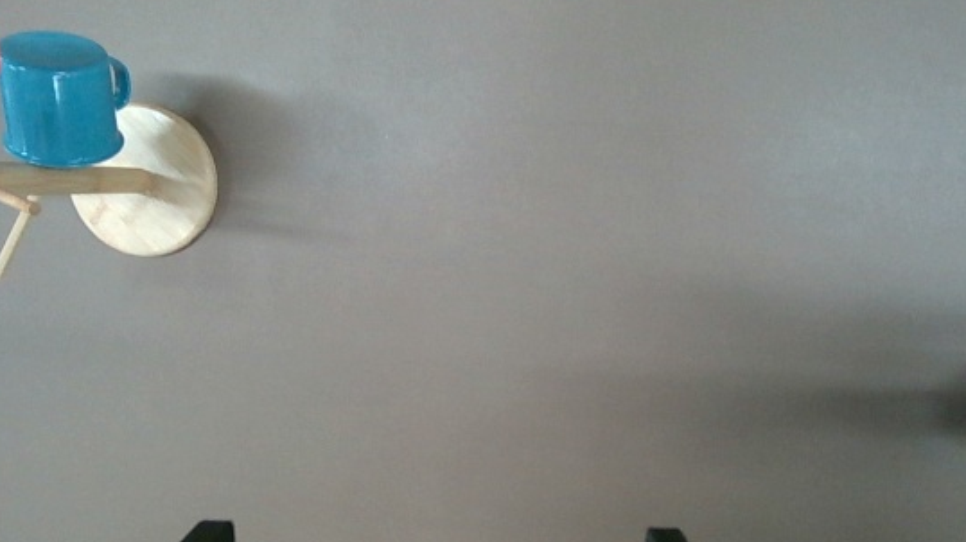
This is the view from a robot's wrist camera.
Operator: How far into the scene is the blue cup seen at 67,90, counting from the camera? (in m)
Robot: 0.444 m
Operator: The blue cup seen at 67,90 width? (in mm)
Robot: 85 mm
